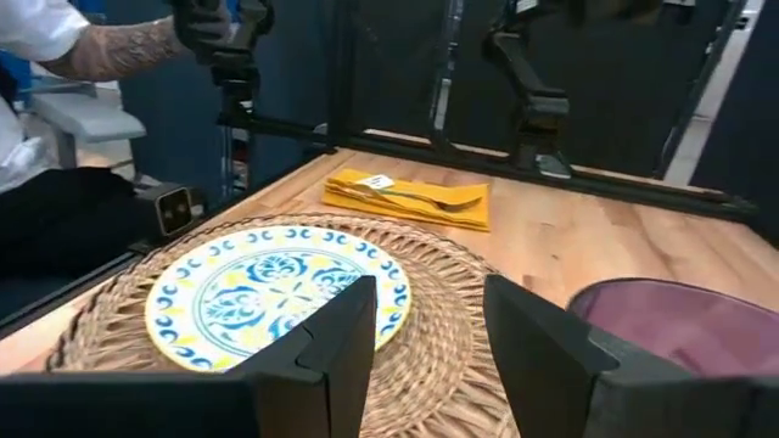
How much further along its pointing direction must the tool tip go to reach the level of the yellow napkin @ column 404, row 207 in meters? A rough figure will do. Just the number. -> 0.40
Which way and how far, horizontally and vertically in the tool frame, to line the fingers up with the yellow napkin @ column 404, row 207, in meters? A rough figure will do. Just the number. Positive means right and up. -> [0.01, -0.11]
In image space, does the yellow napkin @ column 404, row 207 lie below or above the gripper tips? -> above
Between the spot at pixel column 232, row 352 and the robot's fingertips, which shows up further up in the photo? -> the robot's fingertips
